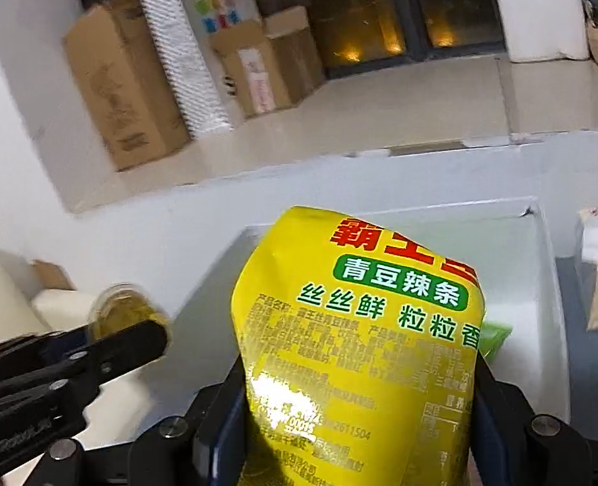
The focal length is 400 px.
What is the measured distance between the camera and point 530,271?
31.0cm

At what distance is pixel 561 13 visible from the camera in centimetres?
50.4

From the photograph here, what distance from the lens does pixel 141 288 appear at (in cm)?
86.6

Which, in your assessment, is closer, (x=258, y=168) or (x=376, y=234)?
(x=376, y=234)

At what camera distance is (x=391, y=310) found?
0.09m

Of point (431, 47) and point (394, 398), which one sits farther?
point (431, 47)

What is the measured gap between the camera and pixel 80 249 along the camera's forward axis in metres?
0.90

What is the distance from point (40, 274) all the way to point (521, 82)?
146.1cm

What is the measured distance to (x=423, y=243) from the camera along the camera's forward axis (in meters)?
0.34

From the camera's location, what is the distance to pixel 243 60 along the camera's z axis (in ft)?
2.56

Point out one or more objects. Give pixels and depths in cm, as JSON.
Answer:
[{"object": "large yellow snack pouch", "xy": [356, 382], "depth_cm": 8.5}, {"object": "jelly cup", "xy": [126, 310], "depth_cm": 19.9}]

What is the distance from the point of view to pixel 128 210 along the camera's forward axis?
70.7cm

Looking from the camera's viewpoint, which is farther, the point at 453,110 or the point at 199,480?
the point at 453,110

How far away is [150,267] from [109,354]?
678mm

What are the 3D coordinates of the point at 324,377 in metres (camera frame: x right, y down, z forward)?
(0.005, 0.031, 0.087)

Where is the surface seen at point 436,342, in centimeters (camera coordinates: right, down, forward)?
(3.2, 2.4, 8.9)

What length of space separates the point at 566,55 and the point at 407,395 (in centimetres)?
75.9

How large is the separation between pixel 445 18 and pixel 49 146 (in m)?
0.97
